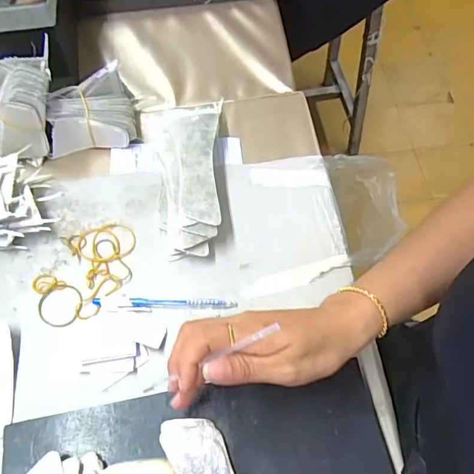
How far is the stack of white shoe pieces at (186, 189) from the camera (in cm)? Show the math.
Edge pixels: (183, 106), (199, 257)
True span ≈ 16.5 cm
Span in pixels = √((199 − 183)² + (257 − 106)²) = 152 px
Focal length ≈ 440 px
Distance = focal length × true span ÷ span in pixels = 440 × 16.5 ÷ 152 = 47.8 cm
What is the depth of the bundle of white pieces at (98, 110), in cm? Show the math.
Edge pixels: (46, 115), (135, 102)
True span ≈ 10.3 cm
Span in pixels = √((135 − 46)² + (115 − 102)²) = 90 px
Distance = focal length × true span ÷ span in pixels = 440 × 10.3 ÷ 90 = 50.4 cm
